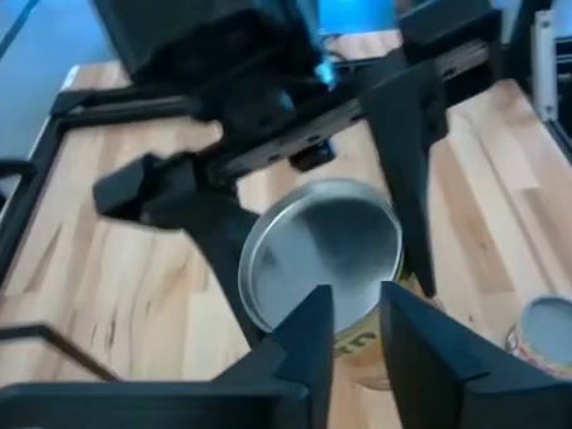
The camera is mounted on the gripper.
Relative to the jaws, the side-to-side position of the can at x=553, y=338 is 19.4 centimetres right.
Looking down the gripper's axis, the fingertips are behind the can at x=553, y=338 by 20.3 centimetres.
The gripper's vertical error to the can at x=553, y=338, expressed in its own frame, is 15.3 centimetres down.
